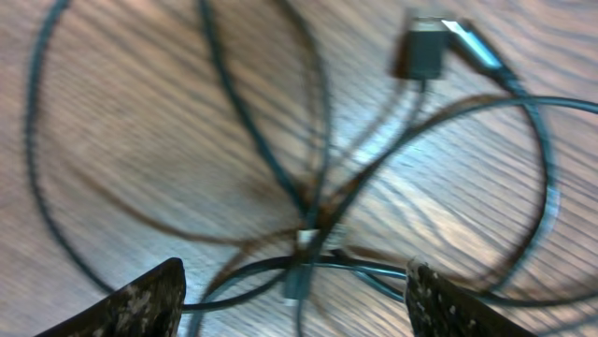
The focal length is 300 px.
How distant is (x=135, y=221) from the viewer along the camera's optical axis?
137 mm

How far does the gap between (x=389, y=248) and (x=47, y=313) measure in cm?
16.5

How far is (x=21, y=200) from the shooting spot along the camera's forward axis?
0.437 ft

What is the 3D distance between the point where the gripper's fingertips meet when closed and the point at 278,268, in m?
0.050

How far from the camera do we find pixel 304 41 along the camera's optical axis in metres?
0.128

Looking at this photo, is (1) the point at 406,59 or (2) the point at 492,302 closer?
(1) the point at 406,59

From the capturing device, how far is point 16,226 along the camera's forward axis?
13.5cm

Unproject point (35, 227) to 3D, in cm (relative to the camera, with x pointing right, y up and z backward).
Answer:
(-11.9, -2.6, -13.5)

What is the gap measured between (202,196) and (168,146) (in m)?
0.026

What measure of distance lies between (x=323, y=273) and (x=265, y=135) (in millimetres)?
71

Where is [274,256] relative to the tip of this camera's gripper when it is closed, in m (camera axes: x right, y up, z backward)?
(-0.011, -0.007, -0.047)

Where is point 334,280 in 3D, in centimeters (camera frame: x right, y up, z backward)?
(1.6, -5.3, -14.6)

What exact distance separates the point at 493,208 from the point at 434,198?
0.030 meters

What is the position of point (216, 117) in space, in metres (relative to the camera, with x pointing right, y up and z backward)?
(-0.036, 0.022, -0.131)

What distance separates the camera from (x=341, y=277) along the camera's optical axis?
0.478 feet

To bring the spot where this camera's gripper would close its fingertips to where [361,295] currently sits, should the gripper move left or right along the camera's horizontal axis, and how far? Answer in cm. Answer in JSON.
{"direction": "right", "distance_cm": 3.1}

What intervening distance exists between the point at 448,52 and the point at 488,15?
0.023 m

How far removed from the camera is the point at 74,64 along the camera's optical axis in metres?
0.125

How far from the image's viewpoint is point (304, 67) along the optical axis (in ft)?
0.425

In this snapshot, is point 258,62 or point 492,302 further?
point 492,302

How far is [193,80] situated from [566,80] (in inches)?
6.51

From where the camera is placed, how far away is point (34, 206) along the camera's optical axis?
13.4 cm

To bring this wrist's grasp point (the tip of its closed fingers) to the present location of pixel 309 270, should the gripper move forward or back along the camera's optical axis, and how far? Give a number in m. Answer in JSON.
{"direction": "forward", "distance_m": 0.047}

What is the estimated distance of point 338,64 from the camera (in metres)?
0.130

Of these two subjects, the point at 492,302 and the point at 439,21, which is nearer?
the point at 439,21
